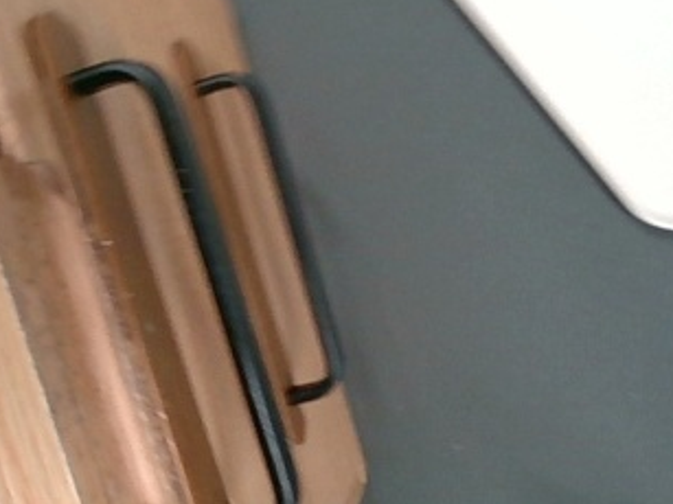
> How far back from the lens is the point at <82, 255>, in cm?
25.1 centimeters or so.
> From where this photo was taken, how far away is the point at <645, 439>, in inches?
Roughly 21.2 inches.
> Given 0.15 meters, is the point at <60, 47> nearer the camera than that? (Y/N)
N
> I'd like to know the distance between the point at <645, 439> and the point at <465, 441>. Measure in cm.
Best guess: 10.9 centimeters.
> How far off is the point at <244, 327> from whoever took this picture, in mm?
287 millimeters or so.
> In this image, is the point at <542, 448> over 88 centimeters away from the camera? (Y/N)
N
